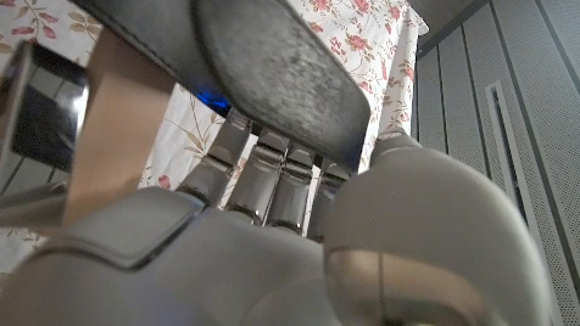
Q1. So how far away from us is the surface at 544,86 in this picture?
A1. 1.204 metres.

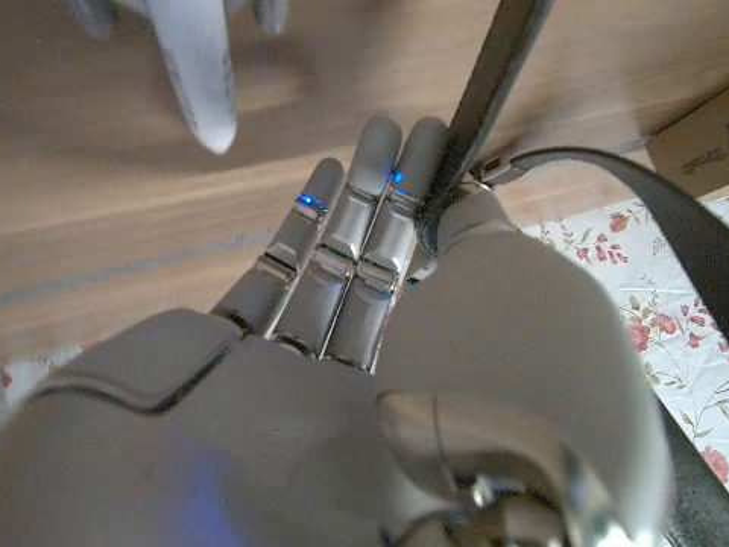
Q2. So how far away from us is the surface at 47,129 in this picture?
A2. 0.114 metres.

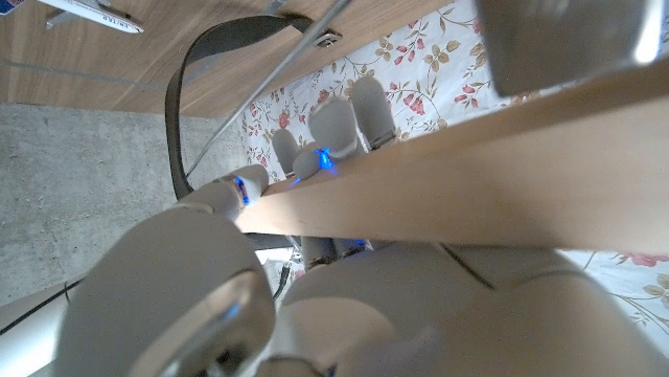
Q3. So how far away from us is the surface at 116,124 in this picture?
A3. 0.695 metres.

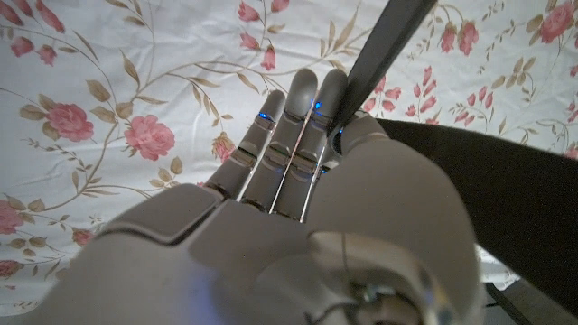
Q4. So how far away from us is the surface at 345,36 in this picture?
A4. 0.257 metres.

